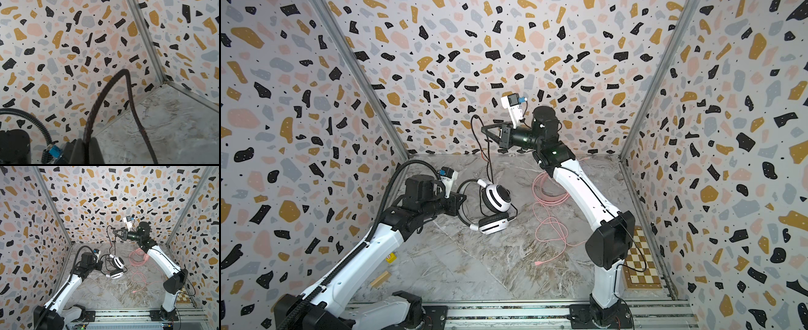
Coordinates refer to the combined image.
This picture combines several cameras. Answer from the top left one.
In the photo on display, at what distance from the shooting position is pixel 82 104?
28.75 inches

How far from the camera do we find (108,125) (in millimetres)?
755

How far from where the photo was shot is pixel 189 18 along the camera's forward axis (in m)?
0.467

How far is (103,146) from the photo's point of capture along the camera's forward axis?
2.188 feet

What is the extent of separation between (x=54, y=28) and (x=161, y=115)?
0.570 meters

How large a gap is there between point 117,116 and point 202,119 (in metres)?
0.381

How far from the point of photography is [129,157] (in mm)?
585

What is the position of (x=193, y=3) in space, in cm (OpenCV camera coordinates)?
(23.2, -21.1, 42.6)

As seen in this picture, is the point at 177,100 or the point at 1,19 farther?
the point at 177,100

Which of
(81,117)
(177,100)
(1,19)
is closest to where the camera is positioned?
(1,19)

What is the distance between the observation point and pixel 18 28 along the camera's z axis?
1.675 ft

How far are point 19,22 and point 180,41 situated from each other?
2.061ft

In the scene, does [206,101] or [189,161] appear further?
[206,101]

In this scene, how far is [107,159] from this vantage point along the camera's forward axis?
2.018 ft

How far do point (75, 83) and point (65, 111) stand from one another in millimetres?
144

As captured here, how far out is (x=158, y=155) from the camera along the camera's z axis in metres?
0.551

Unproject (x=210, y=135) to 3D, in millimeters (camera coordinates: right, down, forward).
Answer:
(313, 155, 534)
